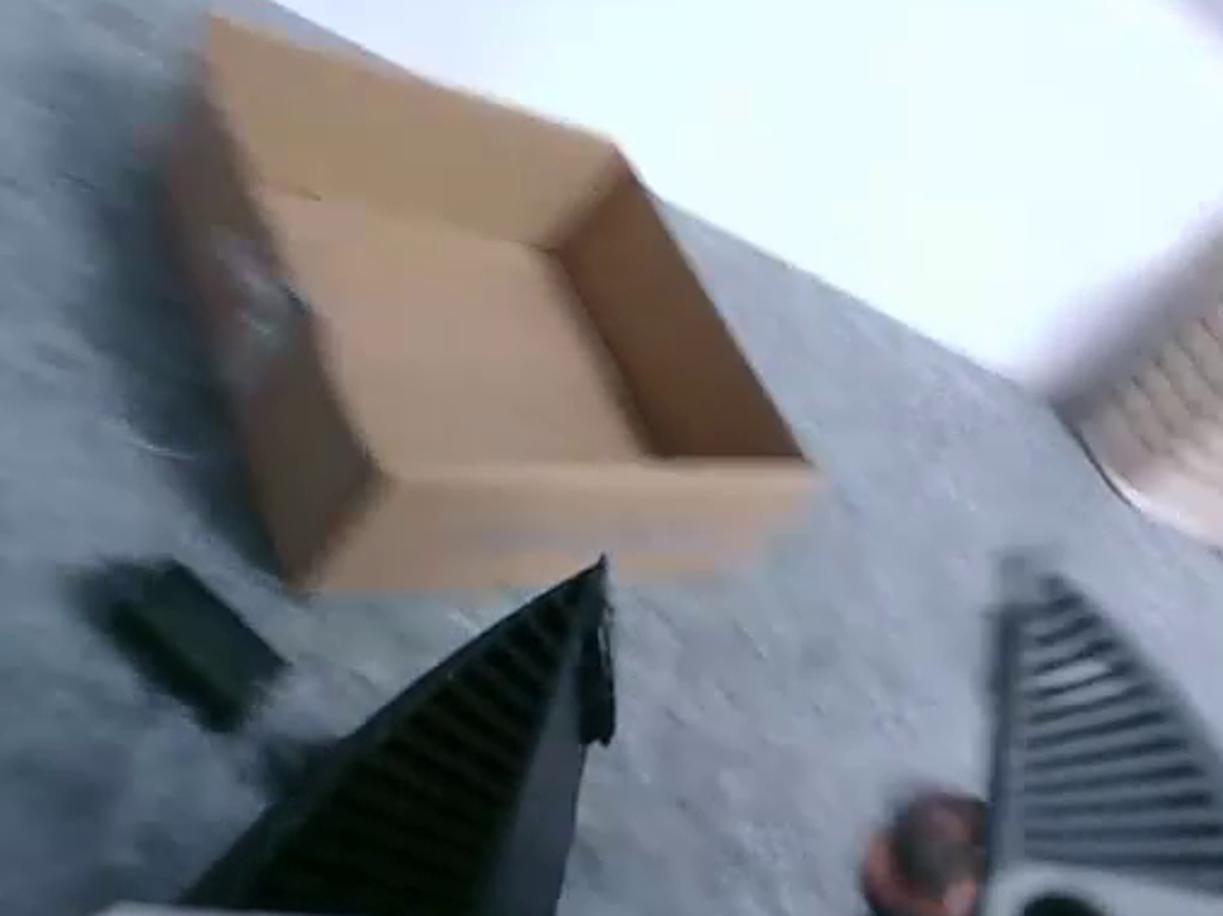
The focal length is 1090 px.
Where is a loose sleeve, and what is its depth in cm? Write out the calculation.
Location: (185, 631)
Opposite edges: (151, 674), (217, 597)
Size in pixels = √((217 − 151)² + (674 − 597)²) = 101 px
True size ≈ 1.9 cm
Distance from the camera = focal length × true size ÷ size in pixels = 1090 × 1.9 ÷ 101 = 20.5 cm
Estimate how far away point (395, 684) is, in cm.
25.1
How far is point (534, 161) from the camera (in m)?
0.37
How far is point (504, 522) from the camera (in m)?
0.26
